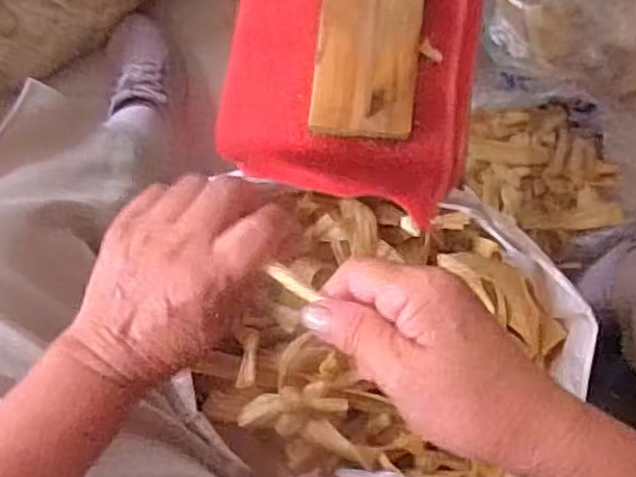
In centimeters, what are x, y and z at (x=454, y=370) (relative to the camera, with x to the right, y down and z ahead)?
(5.5, 5.3, 28.2)

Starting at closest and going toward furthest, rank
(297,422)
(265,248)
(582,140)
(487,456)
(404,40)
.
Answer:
(487,456)
(265,248)
(404,40)
(297,422)
(582,140)

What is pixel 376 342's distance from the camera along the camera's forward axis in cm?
29.7

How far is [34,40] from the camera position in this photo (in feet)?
2.685

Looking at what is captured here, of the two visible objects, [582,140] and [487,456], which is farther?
[582,140]

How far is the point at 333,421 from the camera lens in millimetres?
538

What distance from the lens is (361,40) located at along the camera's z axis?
0.415 metres

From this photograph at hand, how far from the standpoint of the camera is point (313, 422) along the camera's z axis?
1.768 feet

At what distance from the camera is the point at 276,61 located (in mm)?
426

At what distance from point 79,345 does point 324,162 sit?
0.579 feet

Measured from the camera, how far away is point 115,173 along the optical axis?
65.0 centimetres

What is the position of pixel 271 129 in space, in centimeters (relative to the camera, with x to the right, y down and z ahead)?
(-2.7, -6.5, 42.2)

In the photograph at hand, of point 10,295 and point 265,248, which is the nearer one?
point 265,248

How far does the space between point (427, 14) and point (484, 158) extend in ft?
1.254

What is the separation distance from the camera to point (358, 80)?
41.2 centimetres

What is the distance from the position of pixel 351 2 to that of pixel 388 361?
226mm

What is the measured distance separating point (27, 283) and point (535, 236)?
0.537 meters

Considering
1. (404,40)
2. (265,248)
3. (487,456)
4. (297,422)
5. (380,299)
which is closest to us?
(487,456)

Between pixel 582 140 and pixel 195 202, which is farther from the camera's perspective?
pixel 582 140

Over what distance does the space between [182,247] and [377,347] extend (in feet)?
0.373

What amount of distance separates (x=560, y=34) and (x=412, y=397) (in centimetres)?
63.3

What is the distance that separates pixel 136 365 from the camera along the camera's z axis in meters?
0.359

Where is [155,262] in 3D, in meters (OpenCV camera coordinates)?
(-0.081, 0.012, 0.350)
